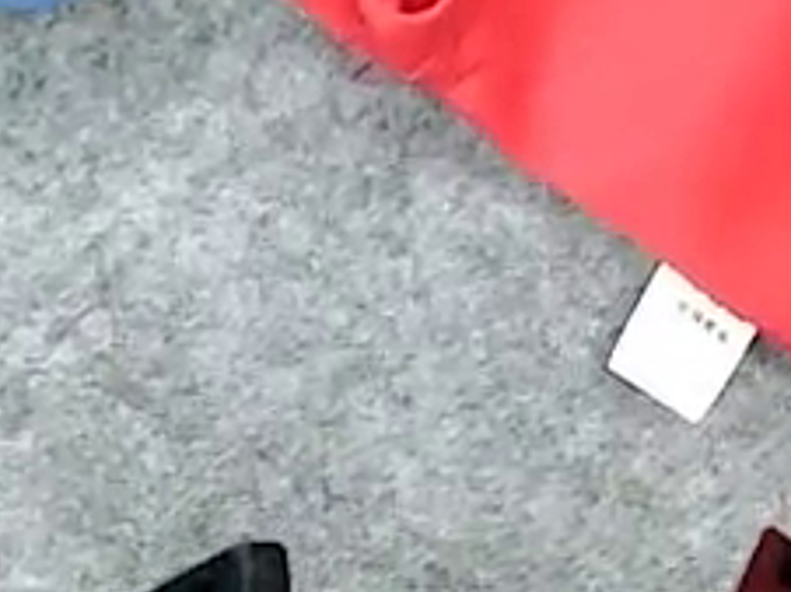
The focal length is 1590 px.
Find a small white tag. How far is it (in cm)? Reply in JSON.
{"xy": [680, 348], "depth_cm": 22.0}
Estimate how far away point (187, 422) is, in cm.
22.6
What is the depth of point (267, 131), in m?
0.207
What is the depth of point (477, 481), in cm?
22.9
